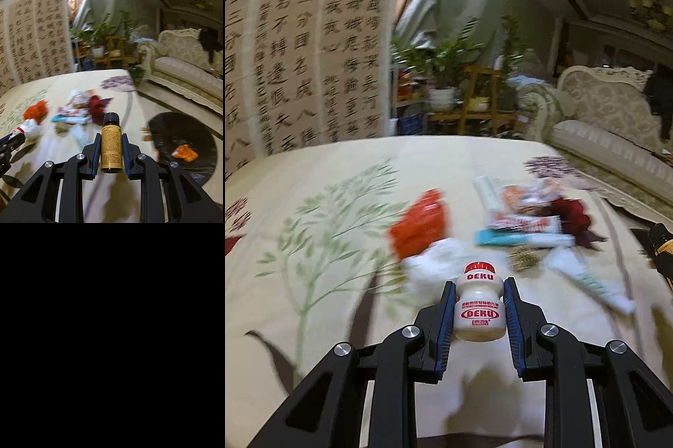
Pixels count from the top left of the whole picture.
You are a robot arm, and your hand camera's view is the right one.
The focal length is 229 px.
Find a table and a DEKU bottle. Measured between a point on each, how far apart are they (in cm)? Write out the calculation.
Table: pixel (301, 317), depth ≈ 13.0 cm
DEKU bottle: pixel (479, 304), depth ≈ 10.1 cm
Offset across the image ≈ 14.4 cm
Depth offset = 13.0 - 10.1 = 2.9 cm
Distance = sqrt(offset across the image^2 + depth offset^2) = sqrt(14.4^2 + 2.9^2) = 14.7 cm
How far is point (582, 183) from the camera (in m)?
0.344
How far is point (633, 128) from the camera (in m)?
1.542
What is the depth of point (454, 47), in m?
0.929
